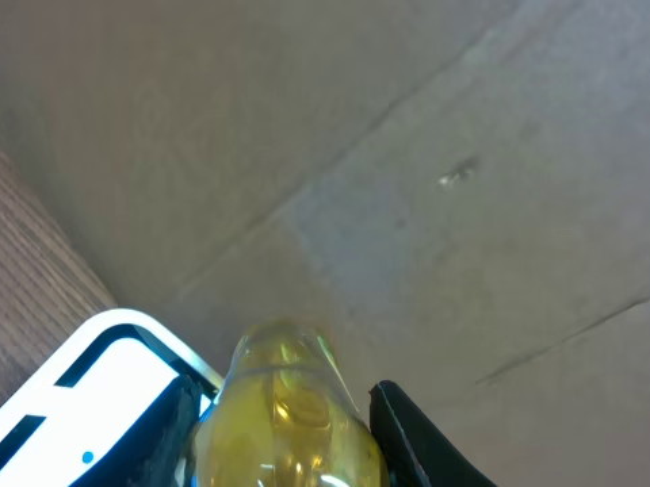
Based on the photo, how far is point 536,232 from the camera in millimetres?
214

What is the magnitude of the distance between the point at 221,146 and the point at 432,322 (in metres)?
0.156

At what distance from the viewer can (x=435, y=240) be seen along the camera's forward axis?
229 mm

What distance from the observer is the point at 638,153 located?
0.639 ft

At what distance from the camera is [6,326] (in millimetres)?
226

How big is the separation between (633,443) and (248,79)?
27.1cm

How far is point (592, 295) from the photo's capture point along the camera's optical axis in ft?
0.696

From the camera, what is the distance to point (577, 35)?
192mm

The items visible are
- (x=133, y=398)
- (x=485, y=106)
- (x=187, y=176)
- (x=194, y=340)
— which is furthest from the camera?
(x=194, y=340)

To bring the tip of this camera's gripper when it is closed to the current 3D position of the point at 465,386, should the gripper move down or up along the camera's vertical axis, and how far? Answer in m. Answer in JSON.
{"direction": "down", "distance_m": 0.042}

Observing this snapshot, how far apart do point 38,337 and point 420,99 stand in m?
0.243

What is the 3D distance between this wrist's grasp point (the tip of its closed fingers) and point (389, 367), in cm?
16.7

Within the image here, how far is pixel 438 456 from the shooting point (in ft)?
0.209

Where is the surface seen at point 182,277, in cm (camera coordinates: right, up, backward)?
(-9.5, -2.3, -28.5)

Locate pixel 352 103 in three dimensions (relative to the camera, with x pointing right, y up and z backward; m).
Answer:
(0.014, 0.073, -0.228)

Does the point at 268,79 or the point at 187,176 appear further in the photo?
the point at 187,176

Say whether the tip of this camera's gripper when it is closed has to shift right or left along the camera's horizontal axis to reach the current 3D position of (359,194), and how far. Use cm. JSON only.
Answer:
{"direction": "right", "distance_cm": 2.4}

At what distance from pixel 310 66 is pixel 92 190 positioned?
17.7 cm

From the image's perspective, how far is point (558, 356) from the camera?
223 mm

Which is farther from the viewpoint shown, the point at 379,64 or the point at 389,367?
the point at 389,367

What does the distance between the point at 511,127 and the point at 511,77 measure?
0.022m

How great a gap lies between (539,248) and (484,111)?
0.070 meters

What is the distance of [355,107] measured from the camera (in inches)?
8.97

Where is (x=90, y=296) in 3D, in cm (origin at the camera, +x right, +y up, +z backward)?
(-15.6, -3.5, -28.0)

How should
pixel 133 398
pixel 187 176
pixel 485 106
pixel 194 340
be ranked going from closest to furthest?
pixel 133 398, pixel 485 106, pixel 187 176, pixel 194 340

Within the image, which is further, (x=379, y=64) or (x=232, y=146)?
(x=232, y=146)

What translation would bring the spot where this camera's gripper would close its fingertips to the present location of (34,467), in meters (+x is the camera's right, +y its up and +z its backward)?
(-0.090, -0.040, -0.044)
